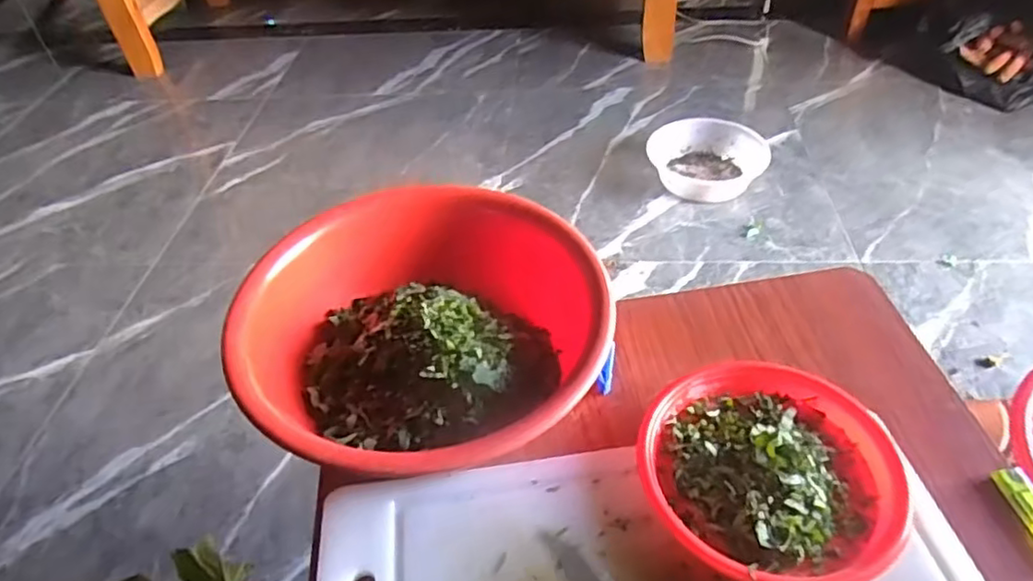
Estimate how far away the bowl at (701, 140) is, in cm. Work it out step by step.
Edges: (646, 155), (771, 155)
True size ≈ 32.2 cm
Size in pixels = 771 - 646 = 125 px
Focal length ≈ 650 px
Distance from the camera = focal length × true size / size in pixels = 650 × 32.2 / 125 = 167.4 cm
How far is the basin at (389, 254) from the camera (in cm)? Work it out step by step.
Edges: (222, 329), (616, 329)
True size ≈ 36.7 cm
Size in pixels = 616 - 222 = 394 px
Distance from the camera = focal length × true size / size in pixels = 650 × 36.7 / 394 = 60.5 cm
